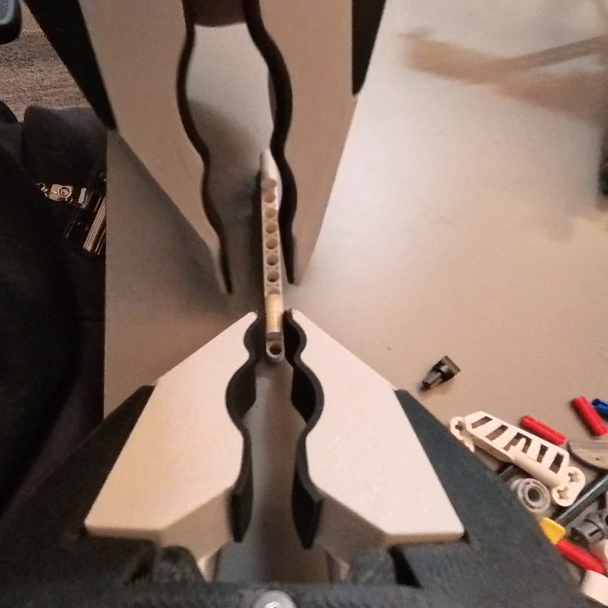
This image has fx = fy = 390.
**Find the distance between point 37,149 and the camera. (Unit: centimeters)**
29.5

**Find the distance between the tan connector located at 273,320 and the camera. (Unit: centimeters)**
15.1

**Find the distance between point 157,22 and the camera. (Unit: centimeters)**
10.5

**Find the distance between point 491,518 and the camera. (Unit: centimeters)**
6.4

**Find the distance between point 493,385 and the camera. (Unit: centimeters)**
16.1

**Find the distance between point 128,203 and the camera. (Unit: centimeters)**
18.7

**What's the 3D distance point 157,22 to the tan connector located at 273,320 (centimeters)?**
9.4

